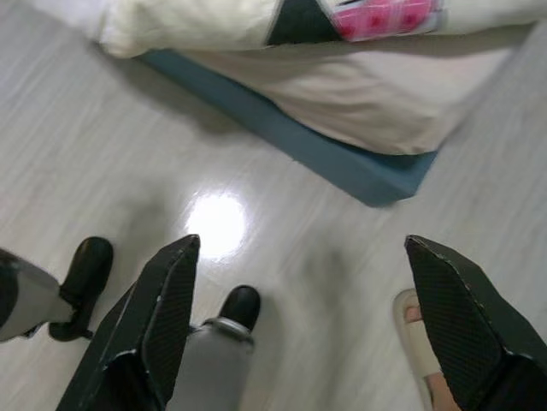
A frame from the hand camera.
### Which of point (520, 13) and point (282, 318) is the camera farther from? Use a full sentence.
Between point (520, 13) and point (282, 318), the one lying at greater depth is point (282, 318).

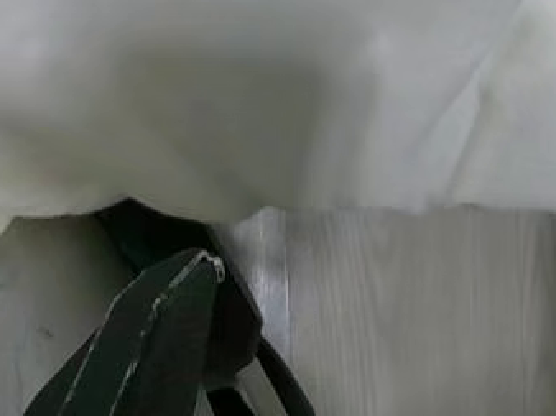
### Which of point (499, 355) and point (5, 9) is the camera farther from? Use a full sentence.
Between point (499, 355) and point (5, 9), the one lying at greater depth is point (499, 355).

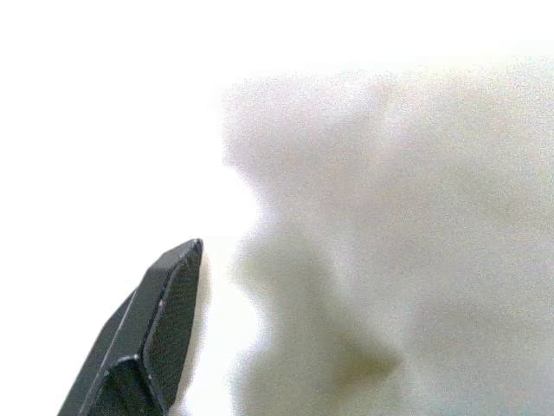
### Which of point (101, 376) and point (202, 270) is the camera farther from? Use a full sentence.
Between point (101, 376) and point (202, 270), the one lying at greater depth is point (202, 270).

